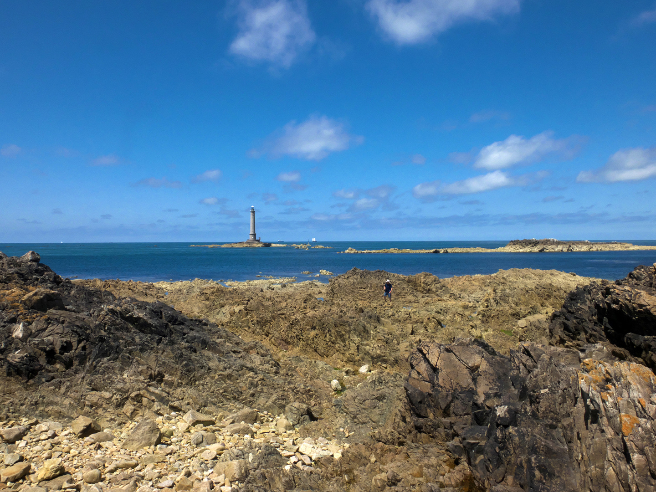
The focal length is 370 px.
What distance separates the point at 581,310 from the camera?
14.7 m

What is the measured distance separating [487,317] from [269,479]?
688 inches

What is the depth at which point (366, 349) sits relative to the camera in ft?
48.0

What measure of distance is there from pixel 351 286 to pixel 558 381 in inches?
1009

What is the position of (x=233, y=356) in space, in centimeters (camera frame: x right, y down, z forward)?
(-304, 355, 1157)

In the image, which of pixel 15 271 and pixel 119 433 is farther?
pixel 15 271

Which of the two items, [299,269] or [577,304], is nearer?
[577,304]

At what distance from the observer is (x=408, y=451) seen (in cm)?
680

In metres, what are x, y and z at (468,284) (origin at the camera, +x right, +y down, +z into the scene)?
(12.73, 3.56, 33.79)

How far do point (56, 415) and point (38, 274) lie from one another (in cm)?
1274

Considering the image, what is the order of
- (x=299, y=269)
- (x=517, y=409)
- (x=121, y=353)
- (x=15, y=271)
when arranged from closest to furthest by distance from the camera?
1. (x=517, y=409)
2. (x=121, y=353)
3. (x=15, y=271)
4. (x=299, y=269)

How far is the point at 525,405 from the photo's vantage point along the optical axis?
6.11 metres

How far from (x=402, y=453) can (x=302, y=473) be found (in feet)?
6.02

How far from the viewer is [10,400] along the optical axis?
7.01m

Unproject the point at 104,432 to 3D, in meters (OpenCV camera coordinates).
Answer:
(-4.19, 3.50, 6.69)

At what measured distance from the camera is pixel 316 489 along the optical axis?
5887mm

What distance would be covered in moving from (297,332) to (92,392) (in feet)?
31.1

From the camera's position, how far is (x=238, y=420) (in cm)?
803

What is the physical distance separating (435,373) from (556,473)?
10.7ft

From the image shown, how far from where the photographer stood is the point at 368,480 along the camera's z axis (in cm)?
589

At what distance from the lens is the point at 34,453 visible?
5823 millimetres

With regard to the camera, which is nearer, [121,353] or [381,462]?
[381,462]

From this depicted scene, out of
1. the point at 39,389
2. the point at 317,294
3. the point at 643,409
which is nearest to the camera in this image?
the point at 643,409
